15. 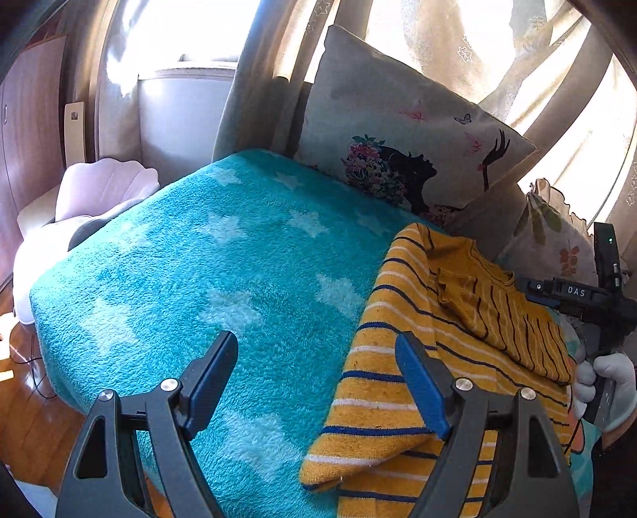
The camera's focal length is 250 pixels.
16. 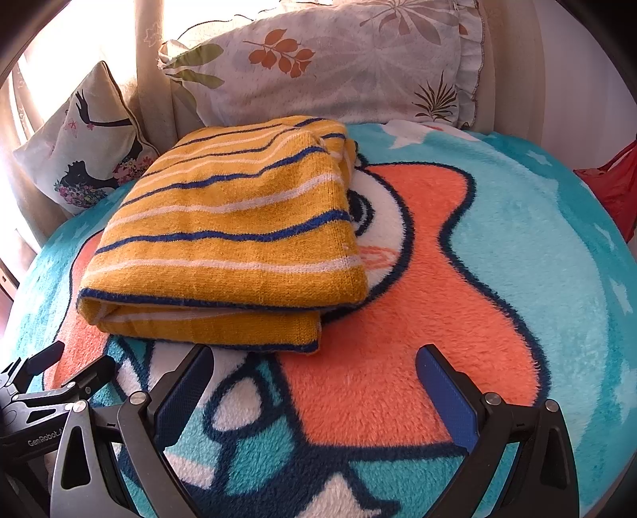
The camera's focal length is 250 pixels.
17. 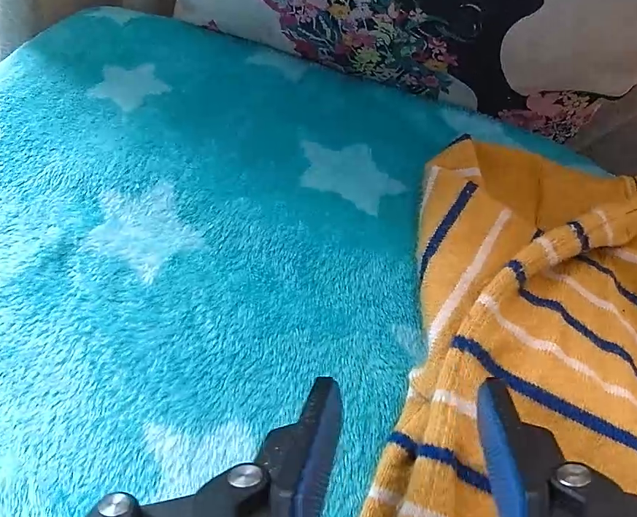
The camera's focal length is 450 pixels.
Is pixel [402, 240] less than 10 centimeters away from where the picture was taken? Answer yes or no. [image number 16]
No

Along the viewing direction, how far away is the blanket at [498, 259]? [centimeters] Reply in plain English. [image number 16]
13.2 centimeters from the camera.

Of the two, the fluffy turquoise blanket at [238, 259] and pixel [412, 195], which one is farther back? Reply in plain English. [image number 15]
Farther: pixel [412, 195]

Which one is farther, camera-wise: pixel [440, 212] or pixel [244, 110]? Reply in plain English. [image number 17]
Pixel [244, 110] is more distant.

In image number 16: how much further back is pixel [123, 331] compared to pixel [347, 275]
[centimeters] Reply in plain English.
Around 2.8 centimeters deeper.

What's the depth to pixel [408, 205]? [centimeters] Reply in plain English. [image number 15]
41.1 centimeters from the camera.

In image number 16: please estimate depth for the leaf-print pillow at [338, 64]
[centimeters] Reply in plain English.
Around 22.6 centimeters.

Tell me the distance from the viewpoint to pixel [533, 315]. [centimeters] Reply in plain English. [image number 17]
Close to 16.2 centimeters.

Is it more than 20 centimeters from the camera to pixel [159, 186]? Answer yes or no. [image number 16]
No

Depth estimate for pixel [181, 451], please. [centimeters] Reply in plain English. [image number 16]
It's roughly 8.8 centimeters from the lens.

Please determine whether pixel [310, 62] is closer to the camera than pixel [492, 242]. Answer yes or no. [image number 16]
No

